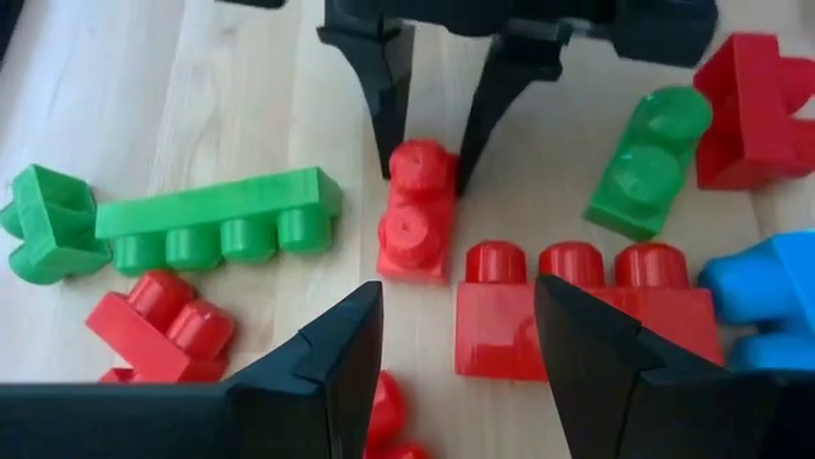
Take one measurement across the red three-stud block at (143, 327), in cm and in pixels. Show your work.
Actual size ≈ 6.7 cm
Opposite edges: (91, 328), (233, 326)
Size in pixels = √((233 − 91)² + (328 − 326)²) = 142 px
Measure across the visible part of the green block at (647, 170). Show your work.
Actual size ≈ 6.6 cm
Opposite edges: (618, 231), (688, 86)
Size in pixels = √((688 − 618)² + (231 − 86)²) = 161 px
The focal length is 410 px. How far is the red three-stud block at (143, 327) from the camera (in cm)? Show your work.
Distance from the camera = focal length × actual size ÷ size in pixels = 410 × 6.7 ÷ 142 = 19.3 cm
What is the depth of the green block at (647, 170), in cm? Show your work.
Distance from the camera = focal length × actual size ÷ size in pixels = 410 × 6.6 ÷ 161 = 16.8 cm
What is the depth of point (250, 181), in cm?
20.5
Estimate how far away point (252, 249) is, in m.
0.21
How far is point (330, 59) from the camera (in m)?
0.26
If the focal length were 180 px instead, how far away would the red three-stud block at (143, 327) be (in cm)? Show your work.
Distance from the camera = focal length × actual size ÷ size in pixels = 180 × 6.7 ÷ 142 = 8.5 cm
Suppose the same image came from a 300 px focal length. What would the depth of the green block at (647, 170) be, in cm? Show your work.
Distance from the camera = focal length × actual size ÷ size in pixels = 300 × 6.6 ÷ 161 = 12.3 cm
